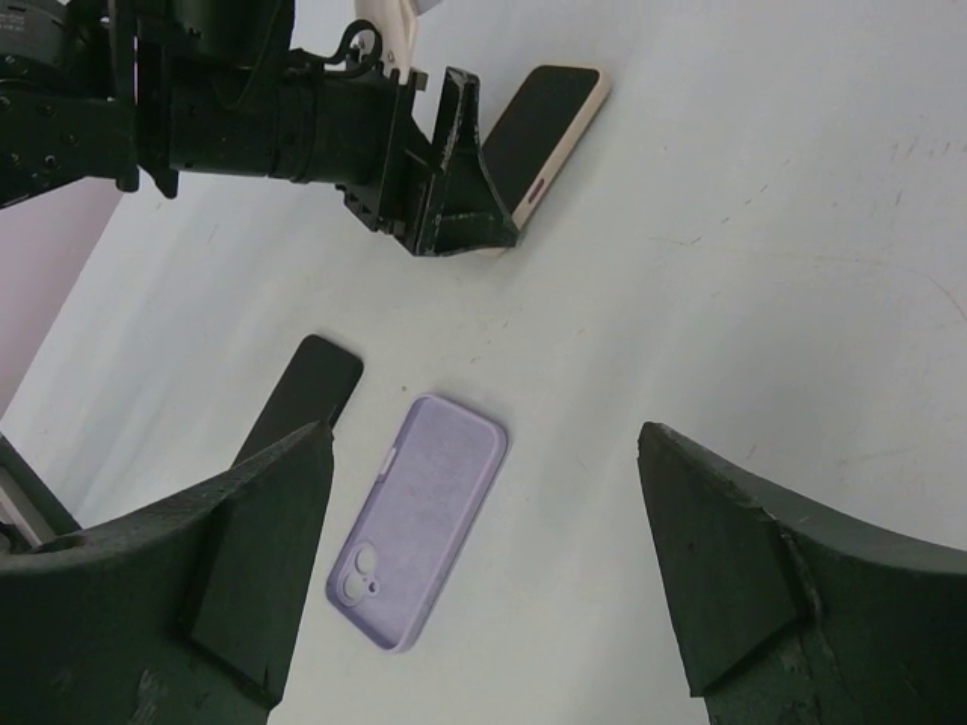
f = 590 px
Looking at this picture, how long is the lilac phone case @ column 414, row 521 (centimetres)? Estimated 15.3 centimetres.
